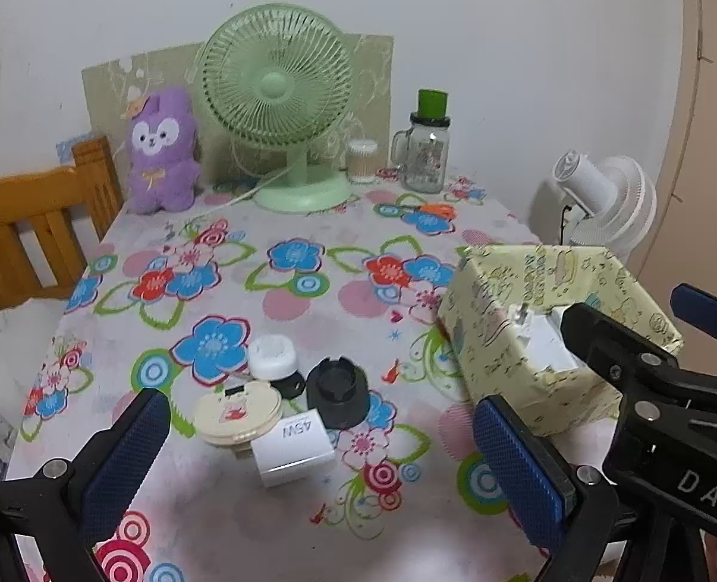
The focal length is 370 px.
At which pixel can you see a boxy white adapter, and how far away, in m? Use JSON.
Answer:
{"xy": [295, 447], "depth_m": 0.242}

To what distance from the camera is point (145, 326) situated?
1.163 feet

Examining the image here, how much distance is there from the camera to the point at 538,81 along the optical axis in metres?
0.689

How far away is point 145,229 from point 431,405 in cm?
50.5

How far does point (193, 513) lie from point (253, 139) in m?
0.462

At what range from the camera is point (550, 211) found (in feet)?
3.098

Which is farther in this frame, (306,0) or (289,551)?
(306,0)

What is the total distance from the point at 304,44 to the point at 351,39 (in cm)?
25.0

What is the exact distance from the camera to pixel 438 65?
0.630 m

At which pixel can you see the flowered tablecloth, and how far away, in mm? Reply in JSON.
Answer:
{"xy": [256, 288], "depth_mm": 415}

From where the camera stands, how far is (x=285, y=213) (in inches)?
22.26

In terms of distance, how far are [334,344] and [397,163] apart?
1.681ft

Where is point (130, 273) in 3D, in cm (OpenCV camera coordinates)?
(-30.8, -2.4, 42.7)

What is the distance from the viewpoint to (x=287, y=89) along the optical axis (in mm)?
407

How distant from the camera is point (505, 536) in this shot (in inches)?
8.30

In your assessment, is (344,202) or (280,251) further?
(344,202)

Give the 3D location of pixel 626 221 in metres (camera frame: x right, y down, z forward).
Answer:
(0.617, -0.153, 0.657)

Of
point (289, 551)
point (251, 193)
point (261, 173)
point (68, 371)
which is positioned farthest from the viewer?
point (261, 173)

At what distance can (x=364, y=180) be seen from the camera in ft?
2.204
